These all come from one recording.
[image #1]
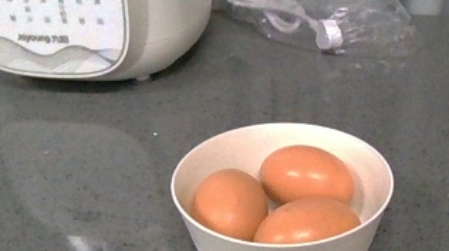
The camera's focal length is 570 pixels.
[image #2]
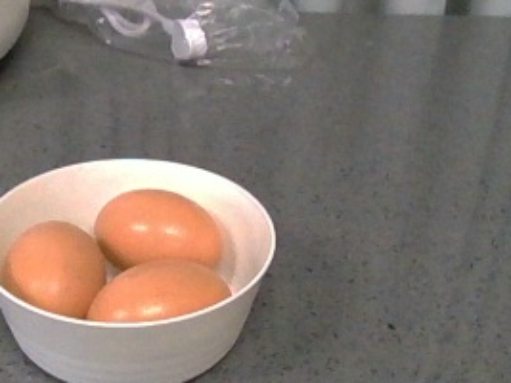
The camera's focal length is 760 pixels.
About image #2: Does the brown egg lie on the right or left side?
left
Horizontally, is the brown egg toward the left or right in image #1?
right
